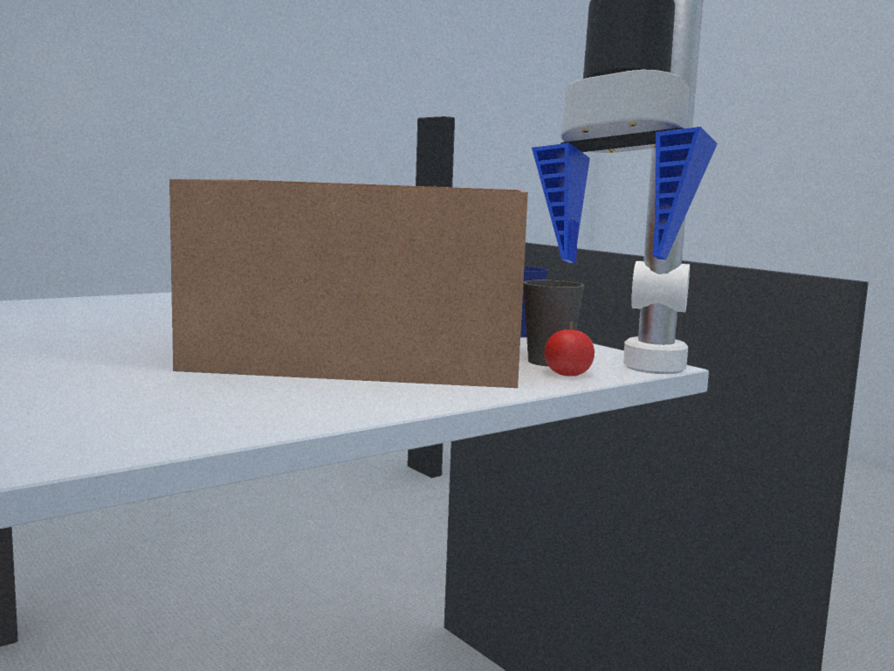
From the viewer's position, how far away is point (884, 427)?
367.8cm

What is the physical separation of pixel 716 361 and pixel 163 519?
204.4 centimetres

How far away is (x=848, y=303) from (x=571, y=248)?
0.907 m

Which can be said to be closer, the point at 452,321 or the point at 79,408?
the point at 79,408

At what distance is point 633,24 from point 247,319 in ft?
1.900

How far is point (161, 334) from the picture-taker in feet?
4.057

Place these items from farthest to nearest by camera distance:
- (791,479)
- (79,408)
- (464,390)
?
(791,479) > (464,390) > (79,408)

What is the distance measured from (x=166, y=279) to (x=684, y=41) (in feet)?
11.591

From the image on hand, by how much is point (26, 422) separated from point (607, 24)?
1.981 ft

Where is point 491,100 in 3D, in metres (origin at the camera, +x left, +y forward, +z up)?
(-0.250, 4.833, 1.302)

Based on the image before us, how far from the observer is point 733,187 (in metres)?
4.335

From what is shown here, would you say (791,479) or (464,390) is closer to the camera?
(464,390)

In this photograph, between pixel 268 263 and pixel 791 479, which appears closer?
pixel 268 263

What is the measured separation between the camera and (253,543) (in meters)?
2.729

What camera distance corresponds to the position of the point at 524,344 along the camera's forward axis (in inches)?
49.54

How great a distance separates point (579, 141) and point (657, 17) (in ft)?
0.311

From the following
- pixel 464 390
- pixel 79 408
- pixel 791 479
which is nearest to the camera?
pixel 79 408

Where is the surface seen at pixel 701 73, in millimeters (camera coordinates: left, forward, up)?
(-1312, 4484, 1348)

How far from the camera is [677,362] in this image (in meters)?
1.092

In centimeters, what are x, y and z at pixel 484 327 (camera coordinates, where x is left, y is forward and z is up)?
(-4.3, 98.0, 0.9)

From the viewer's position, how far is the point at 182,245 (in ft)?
3.229

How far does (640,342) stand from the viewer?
1108 mm

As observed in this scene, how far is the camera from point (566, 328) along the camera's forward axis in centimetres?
110.2
